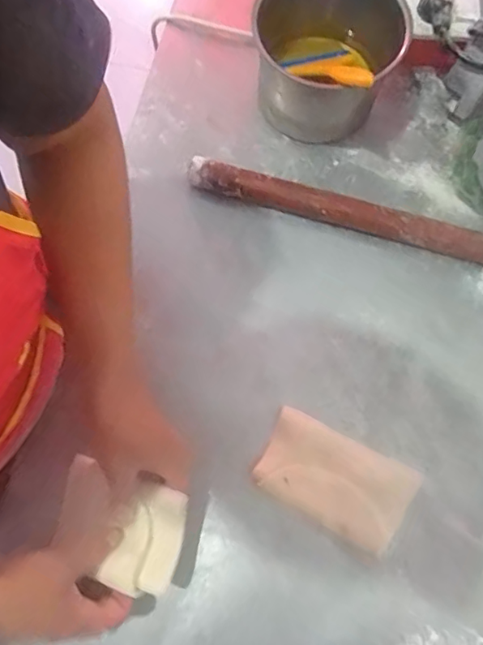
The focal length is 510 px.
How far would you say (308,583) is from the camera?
47.4cm

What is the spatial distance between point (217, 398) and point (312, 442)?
102 mm

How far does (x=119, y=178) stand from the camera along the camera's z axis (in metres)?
0.376

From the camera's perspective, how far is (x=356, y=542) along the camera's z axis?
469 millimetres

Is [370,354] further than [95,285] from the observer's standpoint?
Yes

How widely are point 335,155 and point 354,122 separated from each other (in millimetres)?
43

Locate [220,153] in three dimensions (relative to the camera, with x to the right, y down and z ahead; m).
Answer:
(-0.025, -0.194, 0.582)

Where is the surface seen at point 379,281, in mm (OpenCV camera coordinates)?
(143, -43, 530)

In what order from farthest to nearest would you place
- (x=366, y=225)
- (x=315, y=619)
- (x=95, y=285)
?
(x=366, y=225) > (x=315, y=619) > (x=95, y=285)

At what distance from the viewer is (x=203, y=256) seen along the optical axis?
53.4cm

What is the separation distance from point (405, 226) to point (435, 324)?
0.106 metres

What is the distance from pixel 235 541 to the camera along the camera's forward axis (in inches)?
18.96

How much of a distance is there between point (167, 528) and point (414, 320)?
0.310 metres

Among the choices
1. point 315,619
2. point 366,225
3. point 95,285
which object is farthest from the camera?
point 366,225

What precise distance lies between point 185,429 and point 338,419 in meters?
0.149

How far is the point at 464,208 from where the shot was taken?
560 millimetres

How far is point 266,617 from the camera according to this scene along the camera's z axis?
1.531 ft

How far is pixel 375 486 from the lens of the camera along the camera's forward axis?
0.463 m

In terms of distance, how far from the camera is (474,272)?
0.542 metres

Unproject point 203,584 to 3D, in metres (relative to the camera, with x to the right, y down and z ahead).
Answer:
(-0.034, 0.236, 0.472)

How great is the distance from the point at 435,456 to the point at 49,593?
354 millimetres

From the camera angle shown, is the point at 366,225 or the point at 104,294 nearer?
the point at 104,294

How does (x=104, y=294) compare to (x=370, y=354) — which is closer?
(x=104, y=294)
